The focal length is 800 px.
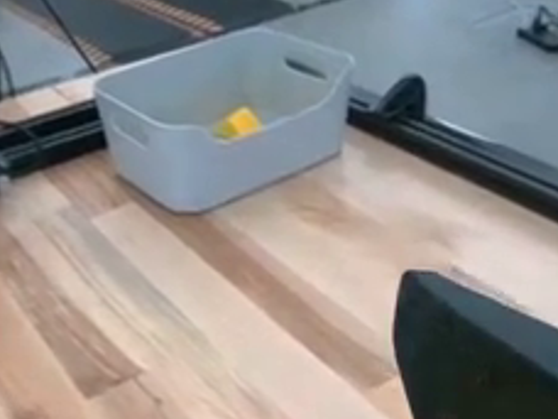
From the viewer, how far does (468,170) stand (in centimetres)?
67.6

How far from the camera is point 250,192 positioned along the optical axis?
66.5 centimetres

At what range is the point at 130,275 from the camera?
0.566 m

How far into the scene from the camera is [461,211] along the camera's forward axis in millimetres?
633

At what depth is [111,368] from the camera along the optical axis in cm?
48.3

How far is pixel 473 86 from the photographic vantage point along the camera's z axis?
114.35 inches

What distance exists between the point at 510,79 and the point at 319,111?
2426 mm

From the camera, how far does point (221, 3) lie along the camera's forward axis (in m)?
3.779

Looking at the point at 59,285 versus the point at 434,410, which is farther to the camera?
the point at 59,285

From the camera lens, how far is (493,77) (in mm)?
2982

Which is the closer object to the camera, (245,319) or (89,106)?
(245,319)

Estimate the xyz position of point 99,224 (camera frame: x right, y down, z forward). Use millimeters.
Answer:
(-145, 12, 626)

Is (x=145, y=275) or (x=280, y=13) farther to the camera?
(x=280, y=13)

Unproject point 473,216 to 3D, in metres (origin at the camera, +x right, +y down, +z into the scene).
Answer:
(0.138, 0.004, 0.626)

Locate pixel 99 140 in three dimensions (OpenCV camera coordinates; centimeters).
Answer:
(-17.1, -6.5, 73.6)

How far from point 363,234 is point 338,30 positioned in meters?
2.938

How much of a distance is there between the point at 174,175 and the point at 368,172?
16.7 centimetres

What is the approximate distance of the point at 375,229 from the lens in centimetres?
61.4

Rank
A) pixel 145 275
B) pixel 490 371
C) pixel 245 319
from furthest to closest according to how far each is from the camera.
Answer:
1. pixel 145 275
2. pixel 245 319
3. pixel 490 371

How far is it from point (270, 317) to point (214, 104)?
0.300m

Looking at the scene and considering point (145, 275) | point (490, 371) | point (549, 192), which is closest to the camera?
point (490, 371)

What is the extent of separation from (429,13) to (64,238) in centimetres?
318.0

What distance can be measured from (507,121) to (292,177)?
2118mm
